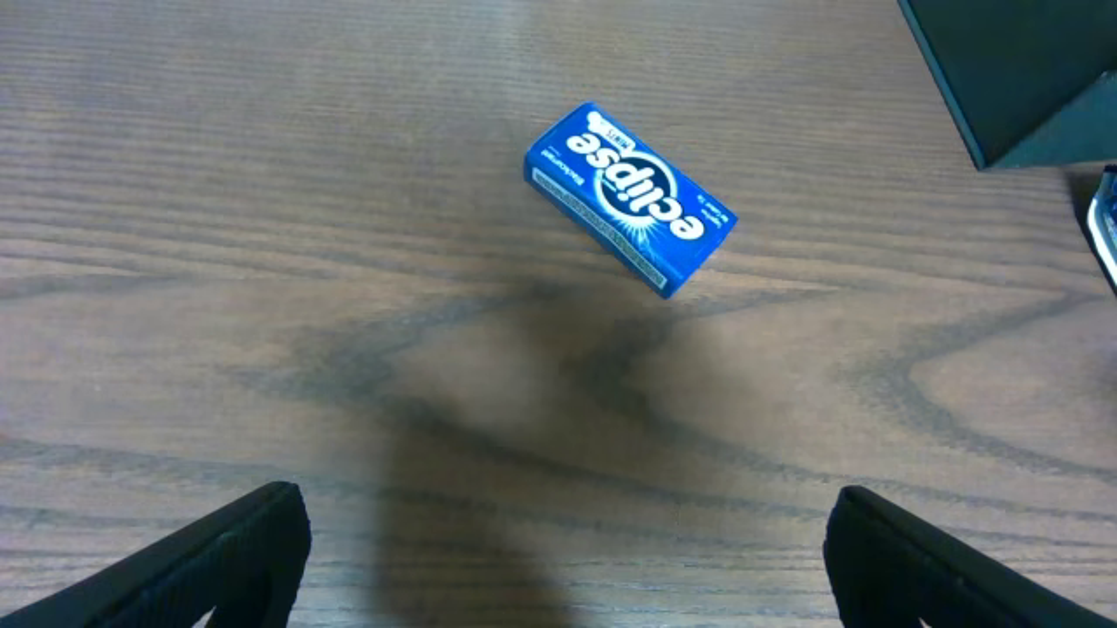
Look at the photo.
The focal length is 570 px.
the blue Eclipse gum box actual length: 77 mm.
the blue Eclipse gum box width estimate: 39 mm.
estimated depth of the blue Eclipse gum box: 209 mm.
